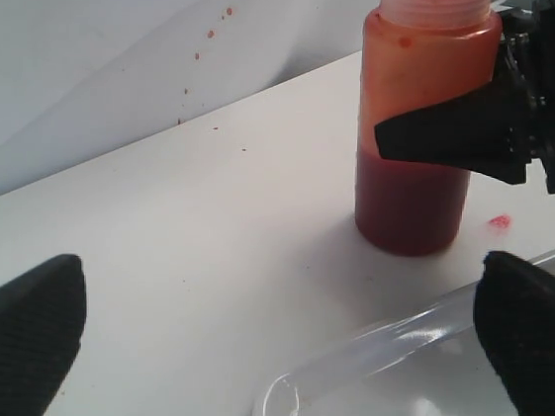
Input: How much deeper does the point at x=327, y=37 sit in the image than the point at x=505, y=160?
Output: 35.3 centimeters
Input: What's the depth to the point at x=382, y=225?
Output: 31.1 centimeters
Input: Check which of the point at x=300, y=312 and the point at x=530, y=221 is farther from the camera.
Output: the point at x=530, y=221
Input: i need the depth for the point at x=198, y=90
Output: 47.9 centimeters
Input: Guess how far the point at x=549, y=39 is from the lens.
Output: 21.0 centimeters
